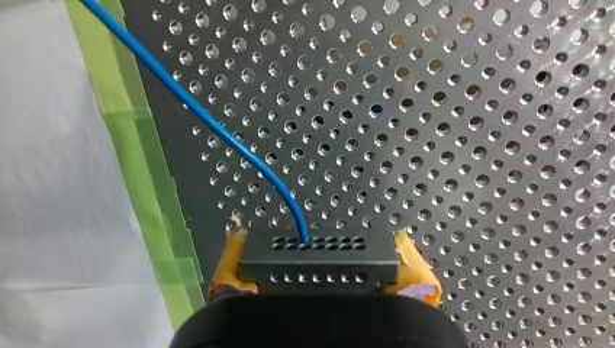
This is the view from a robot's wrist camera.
In this picture, how far from the camera is the point at [144, 170] in m?
0.342 m

Which would the camera see as farther away: the point at [498, 81] or the point at [60, 128]?
the point at [60, 128]

How far away from the viewer does the point at [32, 270] sit in m?
0.431 m

